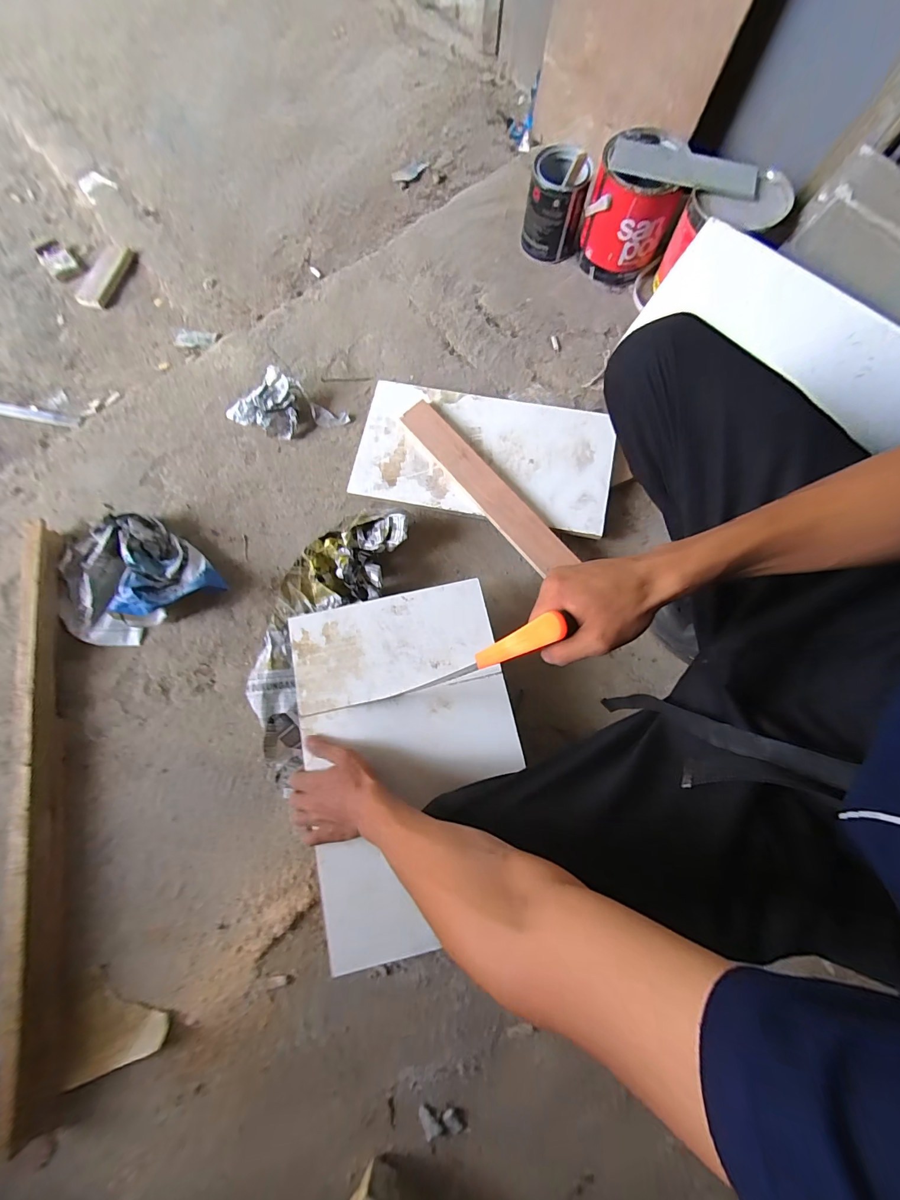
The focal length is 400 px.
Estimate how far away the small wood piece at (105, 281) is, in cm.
84.9
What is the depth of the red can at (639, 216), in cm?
75.3
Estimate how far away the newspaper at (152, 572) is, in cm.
63.1
